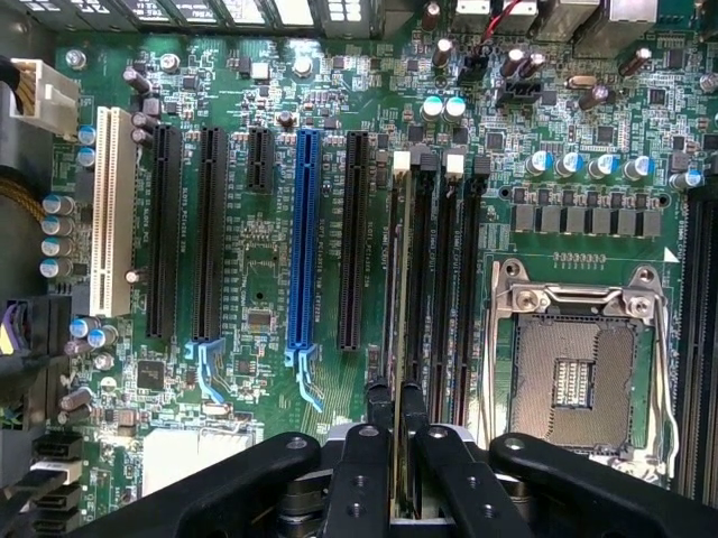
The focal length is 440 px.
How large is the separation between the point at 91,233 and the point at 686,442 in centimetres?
27.1

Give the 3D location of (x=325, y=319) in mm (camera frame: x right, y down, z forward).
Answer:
(-14, 20, 191)

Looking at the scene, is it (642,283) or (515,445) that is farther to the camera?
(642,283)

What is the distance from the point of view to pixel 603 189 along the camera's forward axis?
0.609ft

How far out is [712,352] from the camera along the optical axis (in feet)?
0.597

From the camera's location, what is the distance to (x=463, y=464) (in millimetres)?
93

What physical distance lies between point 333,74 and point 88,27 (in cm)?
10.9

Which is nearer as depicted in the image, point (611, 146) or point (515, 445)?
point (515, 445)

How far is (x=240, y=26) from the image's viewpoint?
0.608 feet

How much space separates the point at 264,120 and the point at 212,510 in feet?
0.516

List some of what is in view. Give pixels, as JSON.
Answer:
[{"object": "ram", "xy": [395, 482]}]

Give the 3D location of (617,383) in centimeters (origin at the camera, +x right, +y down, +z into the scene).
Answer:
(11.0, 4.7, 18.5)

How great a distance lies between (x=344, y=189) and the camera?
0.185m

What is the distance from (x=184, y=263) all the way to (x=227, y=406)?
0.066 meters

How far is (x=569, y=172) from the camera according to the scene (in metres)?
0.179

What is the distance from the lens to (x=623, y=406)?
0.608 feet

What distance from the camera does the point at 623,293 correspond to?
183 mm

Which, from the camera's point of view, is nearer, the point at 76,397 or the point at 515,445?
the point at 515,445
